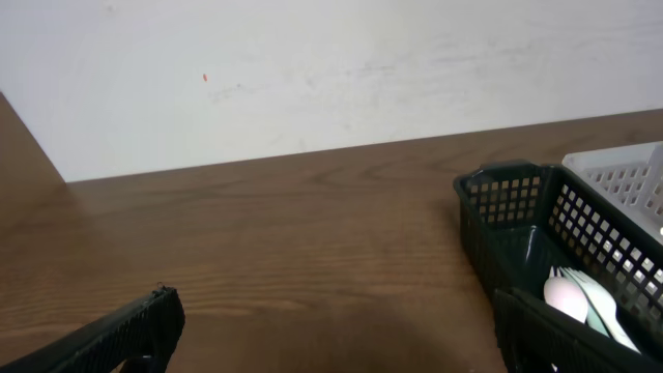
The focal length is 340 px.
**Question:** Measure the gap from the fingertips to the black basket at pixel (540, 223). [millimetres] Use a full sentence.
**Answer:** The straight-line distance between the gripper tips and the black basket at pixel (540, 223) is 399 mm.

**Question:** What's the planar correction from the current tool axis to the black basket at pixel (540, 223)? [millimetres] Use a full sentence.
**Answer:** The sideways and vertical offset from the gripper's axis to the black basket at pixel (540, 223) is 250 mm right and 146 mm down.

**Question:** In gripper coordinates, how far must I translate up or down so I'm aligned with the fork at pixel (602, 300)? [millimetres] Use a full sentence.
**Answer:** In the tool frame, the vertical correction needed to align with the fork at pixel (602, 300) is 154 mm down.

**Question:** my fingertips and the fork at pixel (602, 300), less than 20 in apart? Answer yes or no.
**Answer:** yes

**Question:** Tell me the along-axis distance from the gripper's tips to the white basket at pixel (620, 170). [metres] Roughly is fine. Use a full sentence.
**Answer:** Looking down the gripper's axis, the fingertips are behind the white basket at pixel (620, 170) by 0.29 m.

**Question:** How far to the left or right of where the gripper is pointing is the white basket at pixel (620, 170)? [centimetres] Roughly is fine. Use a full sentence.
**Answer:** I need to move sideways to line up with the white basket at pixel (620, 170), and the move is 33 cm right.

